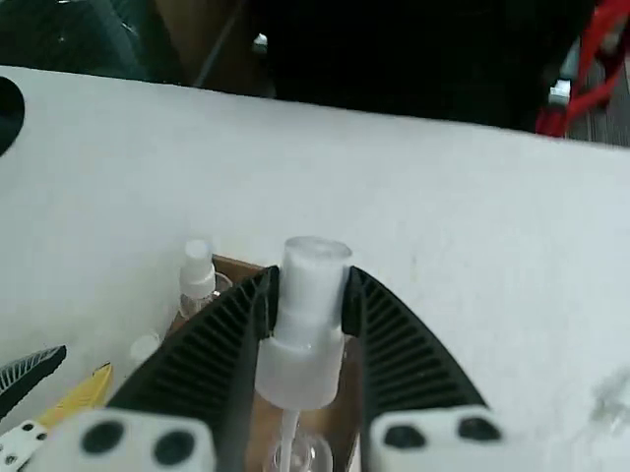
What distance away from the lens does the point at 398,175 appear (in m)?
0.499

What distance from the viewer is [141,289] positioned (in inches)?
17.81

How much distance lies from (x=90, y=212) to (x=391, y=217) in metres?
0.343

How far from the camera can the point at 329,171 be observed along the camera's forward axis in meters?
0.519

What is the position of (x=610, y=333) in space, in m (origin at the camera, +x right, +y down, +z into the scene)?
(0.240, 0.082, 0.373)

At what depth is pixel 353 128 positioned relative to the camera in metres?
0.554

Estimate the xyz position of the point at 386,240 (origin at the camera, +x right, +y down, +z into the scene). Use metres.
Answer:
(0.064, 0.004, 0.452)

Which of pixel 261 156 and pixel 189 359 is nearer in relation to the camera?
pixel 189 359

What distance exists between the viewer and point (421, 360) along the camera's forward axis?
0.100 metres

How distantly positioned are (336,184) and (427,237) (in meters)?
0.125

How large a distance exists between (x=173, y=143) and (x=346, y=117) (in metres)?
0.222

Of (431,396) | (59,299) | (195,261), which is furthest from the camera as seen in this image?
(59,299)

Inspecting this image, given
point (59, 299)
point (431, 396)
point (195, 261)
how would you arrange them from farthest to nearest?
point (59, 299) → point (195, 261) → point (431, 396)

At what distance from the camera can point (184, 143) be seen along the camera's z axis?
56.7 centimetres

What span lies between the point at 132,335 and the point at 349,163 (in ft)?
0.970

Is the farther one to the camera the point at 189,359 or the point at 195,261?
the point at 195,261

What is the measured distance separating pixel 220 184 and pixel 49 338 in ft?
0.770

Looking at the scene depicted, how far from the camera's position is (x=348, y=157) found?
1.729ft

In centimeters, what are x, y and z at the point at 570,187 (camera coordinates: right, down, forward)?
(25.1, -5.0, 45.4)

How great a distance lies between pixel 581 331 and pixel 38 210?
578mm

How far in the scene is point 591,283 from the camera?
0.398 metres

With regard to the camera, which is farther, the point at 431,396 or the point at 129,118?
the point at 129,118

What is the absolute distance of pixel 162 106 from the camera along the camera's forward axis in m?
0.607
